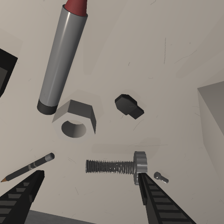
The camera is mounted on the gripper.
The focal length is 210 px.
Figure out whether the marker at pixel (62,54) or the nut at pixel (72,129) is nearer the camera.
A) the nut
B) the marker
B)
Length of the straight line joining the plug at pixel (128,106) and the pencil at pixel (29,167)?
A) 25cm
B) 10cm
C) 16cm
C)
Tell me the distance from the viewpoint to the bolt at pixel (120,166).
A) 24cm
B) 106cm
C) 50cm
A)
Between the plug at pixel (128,106) and the pencil at pixel (29,167), which is further from where the shot was taken?
A) the plug
B) the pencil
B)
Find the distance between the point at (39,48) and the camera.
A) 8cm
B) 37cm
C) 17cm
D) 4cm
C)
So how far is the bolt at pixel (120,166) from the point at (77,103)?
A) 31cm
B) 17cm
C) 57cm
D) 9cm
D)
